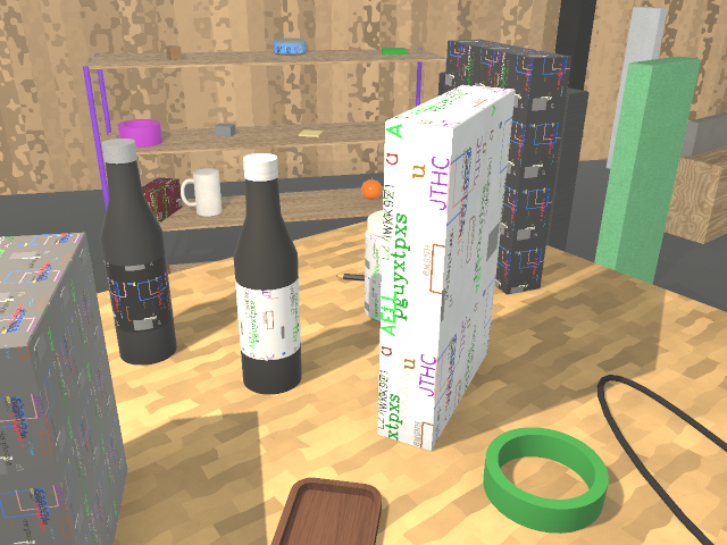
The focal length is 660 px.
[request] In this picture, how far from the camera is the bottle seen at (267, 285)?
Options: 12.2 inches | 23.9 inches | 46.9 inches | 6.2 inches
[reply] 23.9 inches
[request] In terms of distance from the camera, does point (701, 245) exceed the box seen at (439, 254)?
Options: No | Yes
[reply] Yes
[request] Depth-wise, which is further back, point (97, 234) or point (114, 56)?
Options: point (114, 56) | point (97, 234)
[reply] point (97, 234)
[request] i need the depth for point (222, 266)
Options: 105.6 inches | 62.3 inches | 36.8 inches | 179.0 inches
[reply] 36.8 inches
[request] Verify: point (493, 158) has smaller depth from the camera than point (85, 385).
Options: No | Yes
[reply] No
